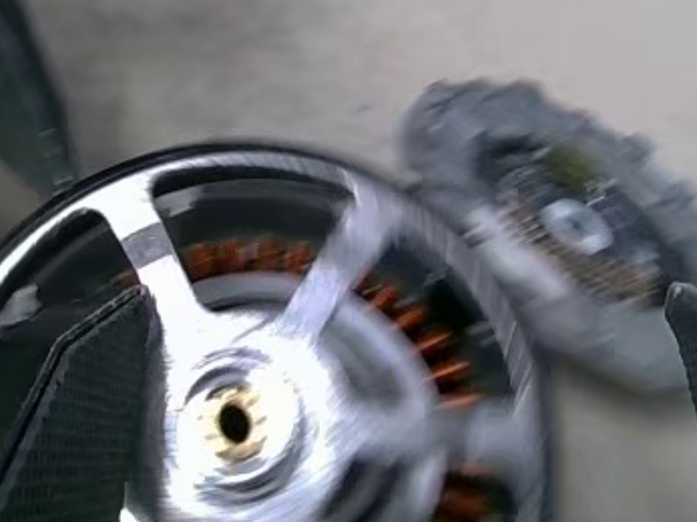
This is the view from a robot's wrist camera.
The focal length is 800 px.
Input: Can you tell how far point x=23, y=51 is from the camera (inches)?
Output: I'd say 5.5 inches.
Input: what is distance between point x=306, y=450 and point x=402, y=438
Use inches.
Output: approx 0.5 inches
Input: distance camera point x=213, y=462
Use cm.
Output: I'd say 10.6 centimetres.
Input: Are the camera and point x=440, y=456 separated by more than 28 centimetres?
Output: no
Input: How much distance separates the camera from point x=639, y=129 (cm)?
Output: Around 22.2 centimetres.
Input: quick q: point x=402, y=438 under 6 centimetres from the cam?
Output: no
